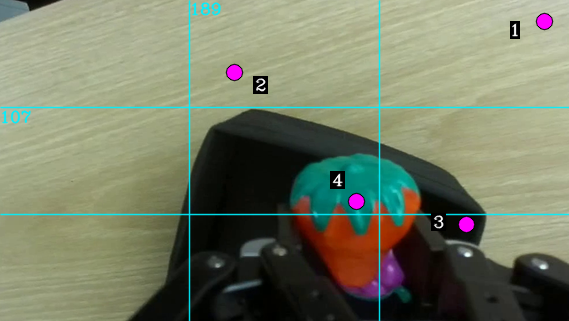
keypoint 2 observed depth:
0.26 m
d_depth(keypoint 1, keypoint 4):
0.09 m
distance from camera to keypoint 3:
0.22 m
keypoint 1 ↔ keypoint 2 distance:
0.17 m
